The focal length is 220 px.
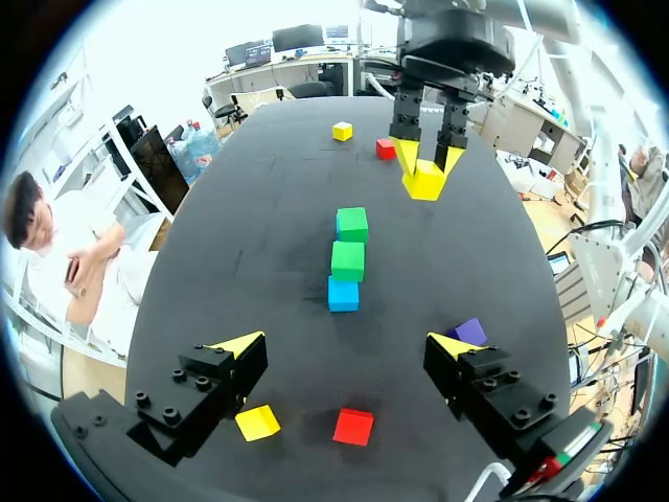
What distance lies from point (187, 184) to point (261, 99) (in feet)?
3.26

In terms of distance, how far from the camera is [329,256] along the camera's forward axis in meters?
0.28

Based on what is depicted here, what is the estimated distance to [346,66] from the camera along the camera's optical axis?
5.361ft

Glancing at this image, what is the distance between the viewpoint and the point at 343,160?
1.257 feet

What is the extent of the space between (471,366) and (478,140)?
60.5 centimetres

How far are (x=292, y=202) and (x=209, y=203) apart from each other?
166 mm

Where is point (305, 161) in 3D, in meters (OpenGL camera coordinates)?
(-0.074, 0.178, -0.386)

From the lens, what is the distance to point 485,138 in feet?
5.20

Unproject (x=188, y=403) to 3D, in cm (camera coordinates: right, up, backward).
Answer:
(-4.6, -4.3, -4.1)

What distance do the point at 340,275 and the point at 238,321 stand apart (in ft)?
0.45

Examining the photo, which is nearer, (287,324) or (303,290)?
(287,324)

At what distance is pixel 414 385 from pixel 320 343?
110 millimetres

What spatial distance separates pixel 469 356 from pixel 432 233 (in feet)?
0.81

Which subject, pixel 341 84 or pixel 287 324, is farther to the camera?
pixel 341 84

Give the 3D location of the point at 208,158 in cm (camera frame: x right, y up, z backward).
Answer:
(-123.3, 88.0, -157.4)

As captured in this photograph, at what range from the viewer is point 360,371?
0.667ft

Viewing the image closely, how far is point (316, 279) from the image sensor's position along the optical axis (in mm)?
260

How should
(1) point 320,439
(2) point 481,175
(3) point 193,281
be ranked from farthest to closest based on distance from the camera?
(2) point 481,175
(3) point 193,281
(1) point 320,439

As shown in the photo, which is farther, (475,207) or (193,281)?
(475,207)

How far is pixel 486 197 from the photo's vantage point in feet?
1.09

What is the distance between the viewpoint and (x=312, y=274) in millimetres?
263

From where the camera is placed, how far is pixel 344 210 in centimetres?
23.7

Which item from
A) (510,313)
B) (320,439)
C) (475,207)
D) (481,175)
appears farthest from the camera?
(481,175)
